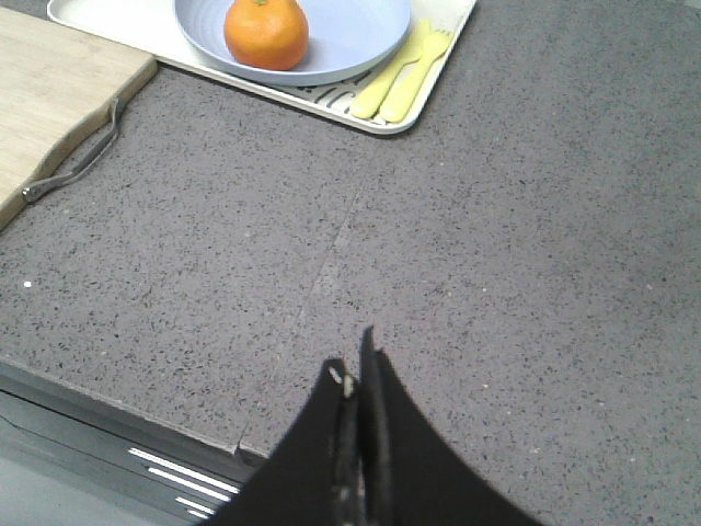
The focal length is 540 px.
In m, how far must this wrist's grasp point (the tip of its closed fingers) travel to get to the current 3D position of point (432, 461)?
0.04

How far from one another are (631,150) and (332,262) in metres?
0.29

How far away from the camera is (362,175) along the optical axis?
0.44m

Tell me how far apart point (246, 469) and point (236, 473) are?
2.5 centimetres

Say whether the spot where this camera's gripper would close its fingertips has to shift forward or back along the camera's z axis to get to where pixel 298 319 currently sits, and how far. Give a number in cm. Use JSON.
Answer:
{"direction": "forward", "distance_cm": 24.2}

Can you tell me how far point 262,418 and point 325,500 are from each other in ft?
0.88

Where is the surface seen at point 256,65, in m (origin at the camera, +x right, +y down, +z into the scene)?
(-0.077, -0.157, 0.461)

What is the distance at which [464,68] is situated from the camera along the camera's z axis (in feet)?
1.74

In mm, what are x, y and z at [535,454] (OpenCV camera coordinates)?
(110, 119, 318)

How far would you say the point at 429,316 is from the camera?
0.37 m

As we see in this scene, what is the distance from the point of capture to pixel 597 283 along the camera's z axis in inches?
15.42

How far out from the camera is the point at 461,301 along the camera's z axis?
0.38m

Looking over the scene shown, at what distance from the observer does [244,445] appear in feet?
1.02

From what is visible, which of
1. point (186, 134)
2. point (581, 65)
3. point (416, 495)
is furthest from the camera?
point (581, 65)

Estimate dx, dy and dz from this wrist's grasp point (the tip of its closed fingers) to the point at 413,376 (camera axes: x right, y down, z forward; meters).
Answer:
(0.039, 0.048, 0.225)

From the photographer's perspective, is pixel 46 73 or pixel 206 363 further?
pixel 46 73

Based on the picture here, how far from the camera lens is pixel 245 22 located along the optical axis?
449mm

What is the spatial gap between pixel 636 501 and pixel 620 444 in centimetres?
3.2

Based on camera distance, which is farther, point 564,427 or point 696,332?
point 696,332

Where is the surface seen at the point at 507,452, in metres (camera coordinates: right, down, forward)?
(0.094, 0.118, 0.318)

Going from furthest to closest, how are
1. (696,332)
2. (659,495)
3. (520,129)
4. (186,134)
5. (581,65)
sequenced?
(581,65), (520,129), (186,134), (696,332), (659,495)

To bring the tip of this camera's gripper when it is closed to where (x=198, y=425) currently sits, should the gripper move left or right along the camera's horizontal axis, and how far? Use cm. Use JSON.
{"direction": "left", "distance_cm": 8.9}

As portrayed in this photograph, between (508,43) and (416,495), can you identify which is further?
(508,43)

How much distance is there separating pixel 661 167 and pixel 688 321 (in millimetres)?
153

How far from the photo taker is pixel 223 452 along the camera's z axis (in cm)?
31.2

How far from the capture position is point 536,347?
358 millimetres

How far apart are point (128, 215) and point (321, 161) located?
0.502ft
